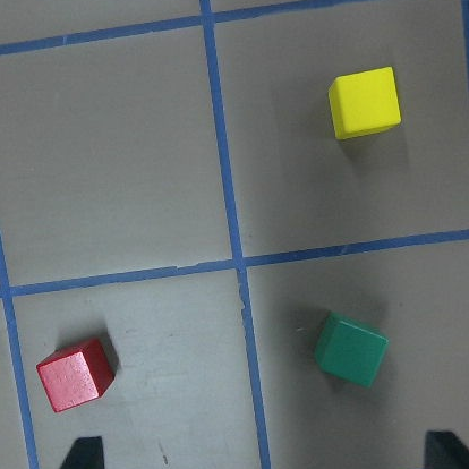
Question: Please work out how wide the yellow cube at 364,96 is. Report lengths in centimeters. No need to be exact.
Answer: Close to 6 centimeters.

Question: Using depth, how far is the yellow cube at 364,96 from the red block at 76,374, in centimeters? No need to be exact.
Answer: Just about 36 centimeters.

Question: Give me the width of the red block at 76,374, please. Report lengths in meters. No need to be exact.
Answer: Something like 0.06 meters.

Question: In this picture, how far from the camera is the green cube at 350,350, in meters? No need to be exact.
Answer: About 0.47 meters.

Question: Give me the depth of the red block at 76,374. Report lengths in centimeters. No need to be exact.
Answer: I'd estimate 49 centimeters.

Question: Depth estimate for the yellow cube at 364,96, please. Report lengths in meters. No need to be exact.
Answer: Approximately 0.45 meters.

